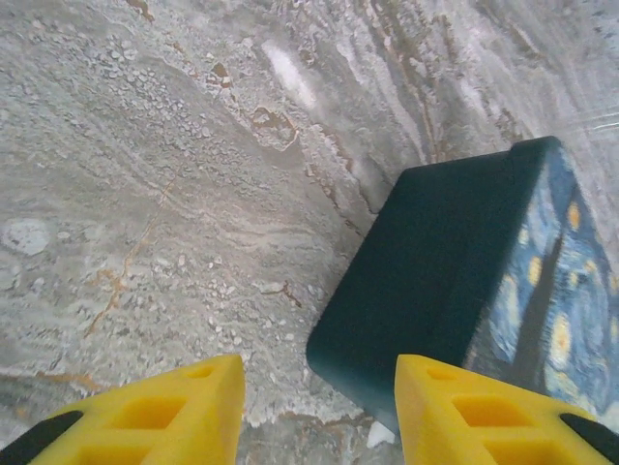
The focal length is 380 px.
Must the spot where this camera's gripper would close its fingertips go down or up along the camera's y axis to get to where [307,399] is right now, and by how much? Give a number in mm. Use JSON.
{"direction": "down", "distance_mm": 38}

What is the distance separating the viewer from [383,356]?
0.443ft

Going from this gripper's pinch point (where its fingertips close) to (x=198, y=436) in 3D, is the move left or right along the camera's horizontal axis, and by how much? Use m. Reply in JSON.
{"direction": "left", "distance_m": 0.020}

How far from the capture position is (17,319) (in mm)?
104

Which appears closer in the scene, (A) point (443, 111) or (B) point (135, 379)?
(B) point (135, 379)

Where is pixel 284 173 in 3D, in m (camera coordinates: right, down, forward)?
(-0.012, -0.025, 0.162)

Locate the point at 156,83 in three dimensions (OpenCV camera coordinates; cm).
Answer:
(-5.4, -5.1, 12.9)

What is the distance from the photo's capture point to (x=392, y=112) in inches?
8.13

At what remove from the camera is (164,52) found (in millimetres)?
131

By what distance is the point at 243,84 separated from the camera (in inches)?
5.90

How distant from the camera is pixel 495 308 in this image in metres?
0.122

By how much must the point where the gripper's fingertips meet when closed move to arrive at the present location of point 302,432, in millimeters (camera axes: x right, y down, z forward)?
(-7, 52, 72)

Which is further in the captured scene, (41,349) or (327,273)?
(327,273)

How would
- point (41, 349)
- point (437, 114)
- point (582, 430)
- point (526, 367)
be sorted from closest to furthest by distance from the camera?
point (582, 430), point (41, 349), point (526, 367), point (437, 114)

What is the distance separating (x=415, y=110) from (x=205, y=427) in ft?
0.664

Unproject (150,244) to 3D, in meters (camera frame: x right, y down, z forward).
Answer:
(-0.055, 0.004, 0.127)

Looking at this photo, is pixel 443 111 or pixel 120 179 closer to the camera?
pixel 120 179

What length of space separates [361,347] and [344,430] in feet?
0.206

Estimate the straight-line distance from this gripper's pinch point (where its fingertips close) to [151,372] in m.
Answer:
0.066

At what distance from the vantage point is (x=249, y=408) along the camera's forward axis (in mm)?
149

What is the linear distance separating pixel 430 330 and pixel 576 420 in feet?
0.220

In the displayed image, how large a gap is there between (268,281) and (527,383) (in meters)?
0.104

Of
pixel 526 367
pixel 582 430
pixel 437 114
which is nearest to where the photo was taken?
pixel 582 430

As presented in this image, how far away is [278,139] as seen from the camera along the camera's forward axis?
0.160 m

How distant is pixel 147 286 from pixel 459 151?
20.8 cm

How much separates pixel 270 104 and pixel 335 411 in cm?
14.1

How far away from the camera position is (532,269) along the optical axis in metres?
0.140
